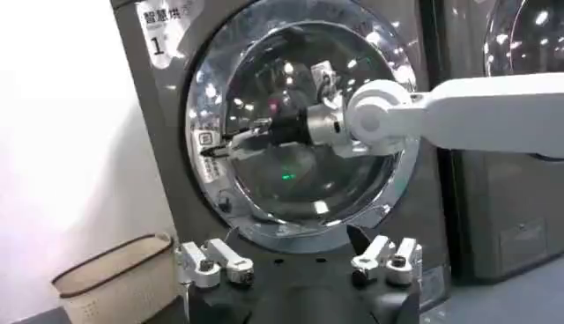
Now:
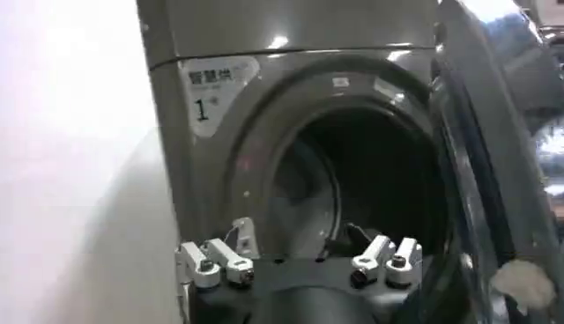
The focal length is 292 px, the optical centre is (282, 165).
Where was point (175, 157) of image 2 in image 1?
[142, 85]
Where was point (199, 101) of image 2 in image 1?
[155, 38]
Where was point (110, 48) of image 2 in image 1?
out of view
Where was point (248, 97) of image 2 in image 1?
[195, 32]
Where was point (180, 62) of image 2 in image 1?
[136, 4]
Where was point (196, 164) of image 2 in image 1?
[158, 91]
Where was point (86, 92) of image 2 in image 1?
[89, 23]
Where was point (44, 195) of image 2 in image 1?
[70, 120]
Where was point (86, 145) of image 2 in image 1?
[98, 75]
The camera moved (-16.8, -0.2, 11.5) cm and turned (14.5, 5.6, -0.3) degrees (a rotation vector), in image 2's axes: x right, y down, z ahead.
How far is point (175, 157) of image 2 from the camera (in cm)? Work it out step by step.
In image 1: (142, 85)
Lens distortion: small
With the camera's turn undone = (142, 85) rotated by (-14.5, -5.6, 0.3) degrees = (111, 158)
Disparity in x = 111 - 175 = -64 px
Pixels from centre = 111 - 282 = -171 px
Depth = (focal length * move right - pixels from centre * move ahead) / disparity = (292 * (-16.8) - (-171) * 11.5) / (-64) = (-4905.6 - (-1966.5)) / (-64) = -2939.1 / (-64) = 45.9 cm
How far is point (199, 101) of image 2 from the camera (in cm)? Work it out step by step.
In image 1: (155, 38)
Lens distortion: small
With the camera's turn undone = (155, 38) rotated by (-14.5, -5.6, 0.3) degrees = (131, 114)
Disparity in x = 131 - 199 = -68 px
Pixels from centre = 131 - 282 = -151 px
Depth = (focal length * move right - pixels from centre * move ahead) / disparity = (292 * (-16.8) - (-151) * 11.5) / (-68) = (-4905.6 - (-1736.5)) / (-68) = -3169.1 / (-68) = 46.6 cm
